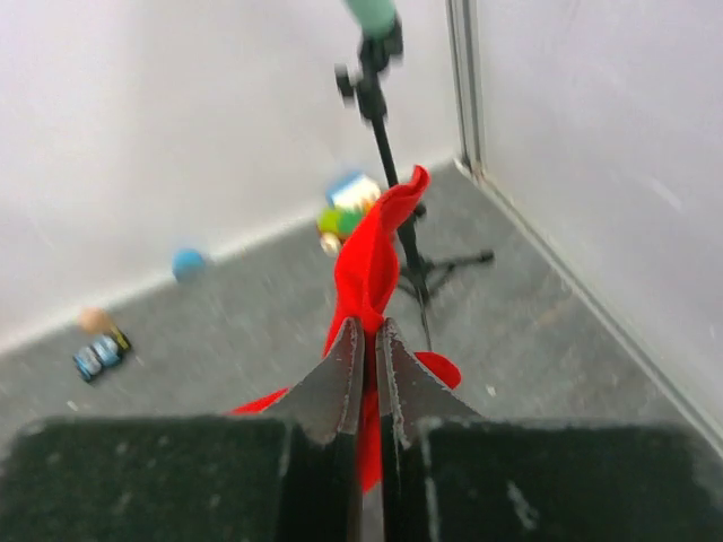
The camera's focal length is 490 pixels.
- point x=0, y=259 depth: 67.7 cm
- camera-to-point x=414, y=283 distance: 57.2 cm
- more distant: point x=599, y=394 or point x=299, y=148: Point x=299, y=148
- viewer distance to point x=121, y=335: 69.0 cm
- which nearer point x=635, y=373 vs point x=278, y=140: Point x=635, y=373
